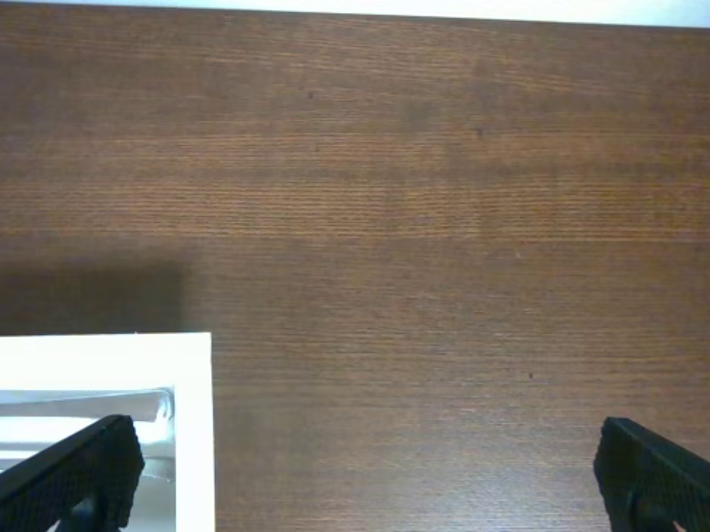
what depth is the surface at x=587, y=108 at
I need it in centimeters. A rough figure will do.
31 cm

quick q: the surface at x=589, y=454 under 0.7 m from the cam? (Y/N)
Y

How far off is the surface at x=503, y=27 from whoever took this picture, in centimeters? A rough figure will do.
32 cm

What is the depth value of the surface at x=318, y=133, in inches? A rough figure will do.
12 in

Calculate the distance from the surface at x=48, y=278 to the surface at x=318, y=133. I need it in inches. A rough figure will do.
7 in

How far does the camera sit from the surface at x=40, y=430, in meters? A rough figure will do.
0.28 m

